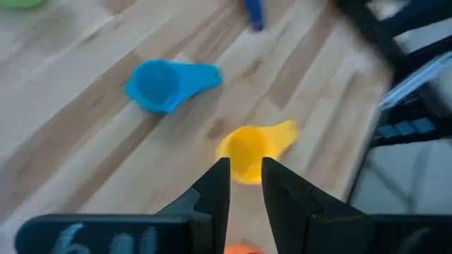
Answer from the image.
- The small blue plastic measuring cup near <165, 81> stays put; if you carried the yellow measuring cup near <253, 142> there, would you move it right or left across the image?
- Left
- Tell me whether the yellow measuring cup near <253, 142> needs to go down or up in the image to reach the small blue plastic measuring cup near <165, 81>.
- Up
